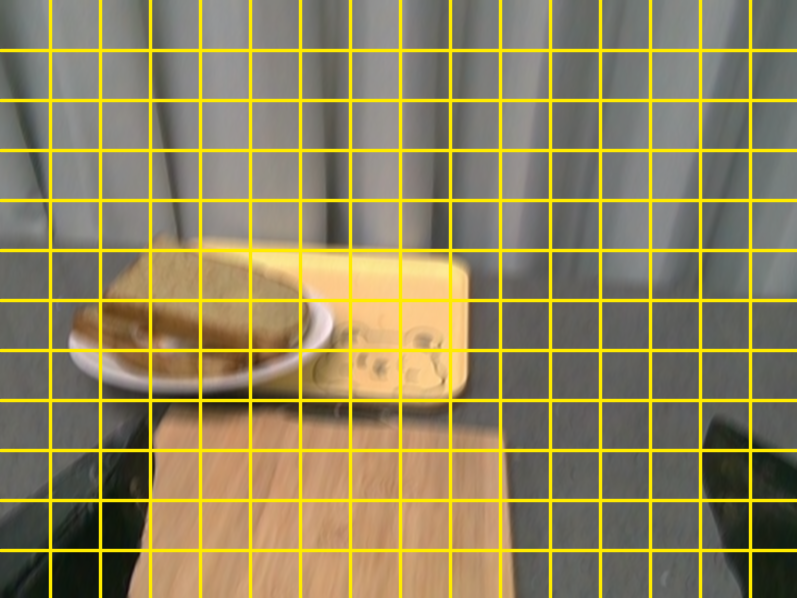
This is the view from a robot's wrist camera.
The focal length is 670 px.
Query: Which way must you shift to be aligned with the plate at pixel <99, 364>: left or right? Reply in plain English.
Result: From the hand's current position, the plate at pixel <99, 364> is to the left.
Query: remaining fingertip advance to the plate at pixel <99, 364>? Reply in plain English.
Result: The approach depth from the fingertips to the plate at pixel <99, 364> is about 12.2 in.
